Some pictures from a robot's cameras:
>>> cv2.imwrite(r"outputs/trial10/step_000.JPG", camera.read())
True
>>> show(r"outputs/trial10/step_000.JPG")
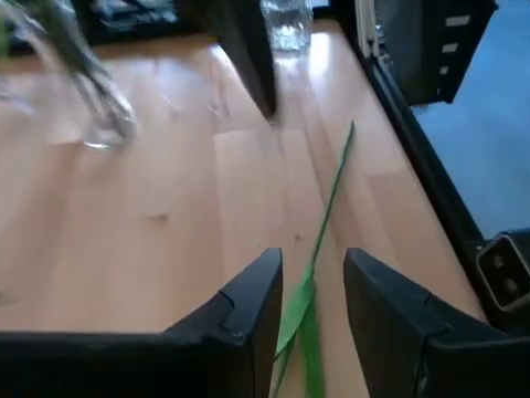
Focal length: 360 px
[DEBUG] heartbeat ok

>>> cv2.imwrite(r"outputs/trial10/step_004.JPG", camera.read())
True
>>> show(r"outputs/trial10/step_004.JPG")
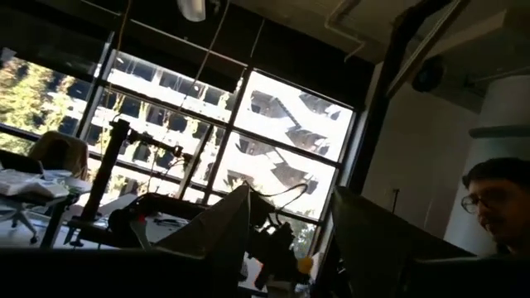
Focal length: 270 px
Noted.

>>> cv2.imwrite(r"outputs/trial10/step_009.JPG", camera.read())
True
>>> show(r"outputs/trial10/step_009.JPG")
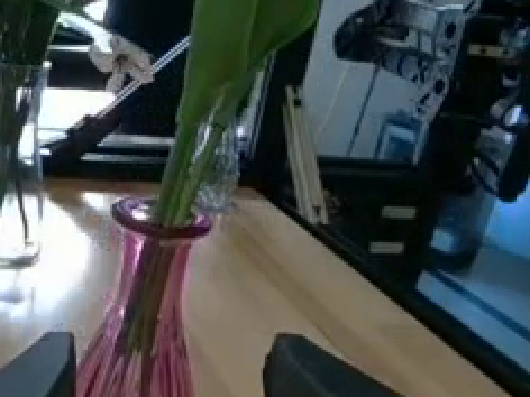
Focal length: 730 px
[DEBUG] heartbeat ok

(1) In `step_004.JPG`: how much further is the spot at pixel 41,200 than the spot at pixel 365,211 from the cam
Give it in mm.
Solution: 1617
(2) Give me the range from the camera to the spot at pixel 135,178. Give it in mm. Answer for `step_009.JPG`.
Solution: 761
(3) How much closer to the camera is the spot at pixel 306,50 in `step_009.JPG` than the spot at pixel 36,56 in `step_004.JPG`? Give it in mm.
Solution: 2212
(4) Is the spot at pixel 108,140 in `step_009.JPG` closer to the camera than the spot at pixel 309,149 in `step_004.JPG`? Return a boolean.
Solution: True
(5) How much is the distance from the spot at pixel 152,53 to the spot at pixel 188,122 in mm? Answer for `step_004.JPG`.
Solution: 916
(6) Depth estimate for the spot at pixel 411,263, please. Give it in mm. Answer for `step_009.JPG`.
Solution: 961
